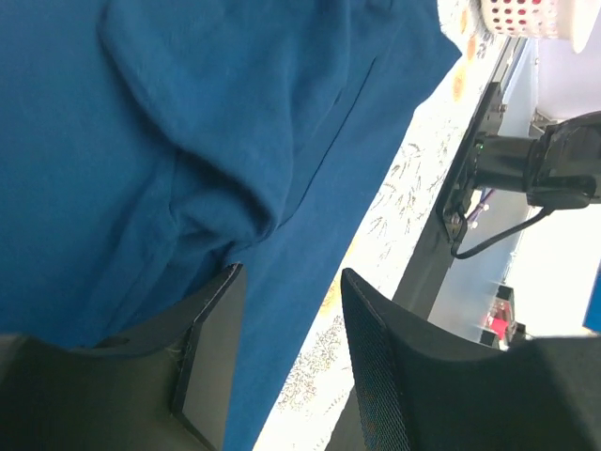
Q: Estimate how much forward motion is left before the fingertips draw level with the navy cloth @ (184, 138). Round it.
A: 0.02 metres
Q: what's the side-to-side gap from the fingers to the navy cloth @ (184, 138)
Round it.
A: 0.04 metres to the left
